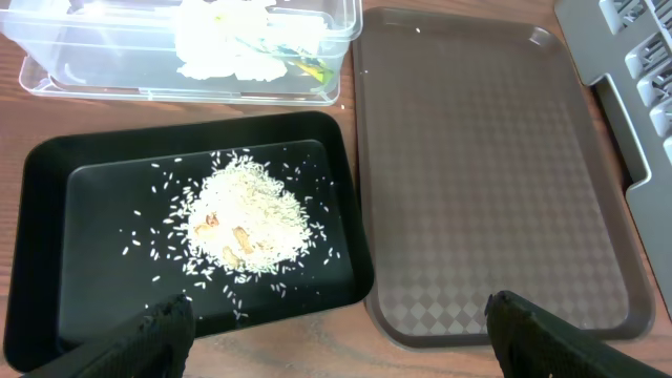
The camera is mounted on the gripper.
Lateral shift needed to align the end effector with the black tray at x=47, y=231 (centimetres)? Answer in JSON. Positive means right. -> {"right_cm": -24.6}
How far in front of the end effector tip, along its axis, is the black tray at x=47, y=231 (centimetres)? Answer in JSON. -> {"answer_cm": 16.9}
